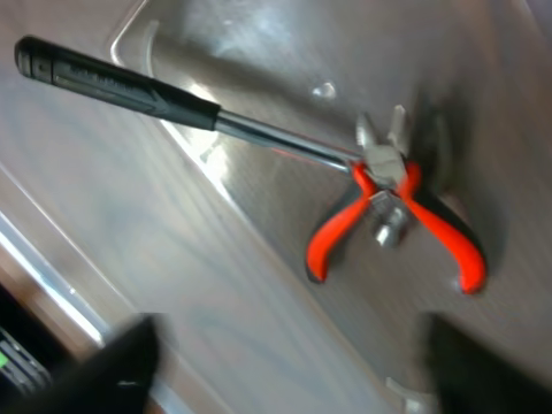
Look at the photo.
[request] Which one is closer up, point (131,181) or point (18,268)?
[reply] point (131,181)
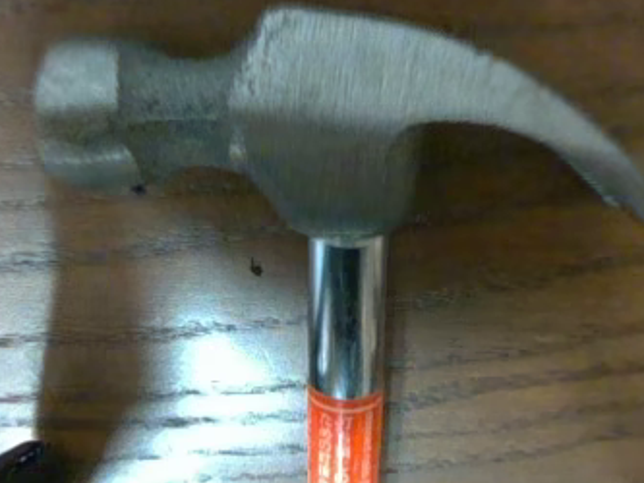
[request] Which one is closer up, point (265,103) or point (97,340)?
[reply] point (265,103)
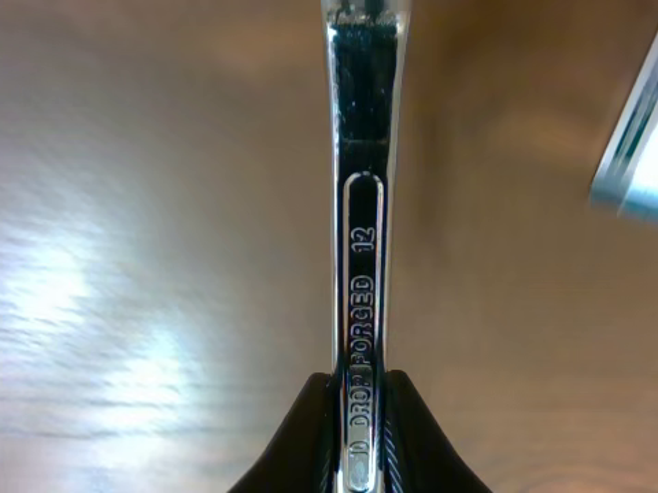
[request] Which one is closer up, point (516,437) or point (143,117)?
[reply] point (143,117)
